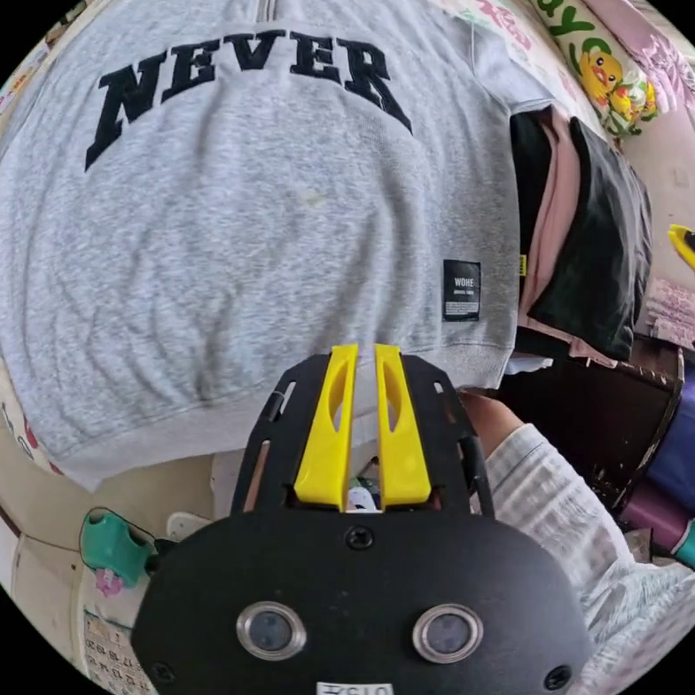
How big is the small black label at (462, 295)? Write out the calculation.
True size ≈ 7.2 cm
Edge pixels: (462, 261), (462, 320)
Apparent size = 320 − 261 = 59 px
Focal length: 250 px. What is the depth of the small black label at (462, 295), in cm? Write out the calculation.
Depth = focal length × true size ÷ apparent size = 250 × 7.2 ÷ 59 = 30.5 cm
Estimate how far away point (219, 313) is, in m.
0.174
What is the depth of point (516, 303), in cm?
29.3
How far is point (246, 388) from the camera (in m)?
0.198
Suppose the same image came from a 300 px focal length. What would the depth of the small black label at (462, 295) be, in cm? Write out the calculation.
Depth = focal length × true size ÷ apparent size = 300 × 7.2 ÷ 59 = 36.6 cm
